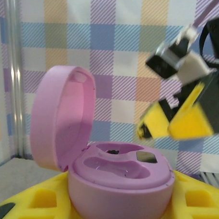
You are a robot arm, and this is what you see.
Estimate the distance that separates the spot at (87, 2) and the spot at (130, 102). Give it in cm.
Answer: approximately 37.9 cm
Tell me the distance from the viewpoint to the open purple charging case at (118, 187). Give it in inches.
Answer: approximately 2.4 in
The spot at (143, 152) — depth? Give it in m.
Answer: approximately 0.086 m
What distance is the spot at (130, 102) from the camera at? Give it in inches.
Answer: approximately 27.7 in
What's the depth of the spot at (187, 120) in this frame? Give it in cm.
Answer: approximately 17.6 cm
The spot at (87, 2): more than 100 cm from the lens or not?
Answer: nope
